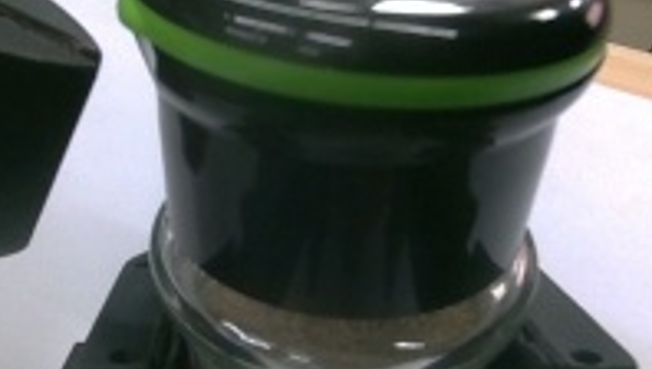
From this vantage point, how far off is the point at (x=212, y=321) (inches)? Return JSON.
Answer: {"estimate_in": 2.4}
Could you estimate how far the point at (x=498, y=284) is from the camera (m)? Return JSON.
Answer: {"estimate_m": 0.064}
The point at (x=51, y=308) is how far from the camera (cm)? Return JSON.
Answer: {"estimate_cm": 17.4}
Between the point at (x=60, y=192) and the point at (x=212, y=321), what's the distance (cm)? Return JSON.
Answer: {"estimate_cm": 17.3}
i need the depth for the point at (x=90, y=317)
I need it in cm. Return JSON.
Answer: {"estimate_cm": 17.2}
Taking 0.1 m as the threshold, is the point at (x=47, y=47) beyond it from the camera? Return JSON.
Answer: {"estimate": false}
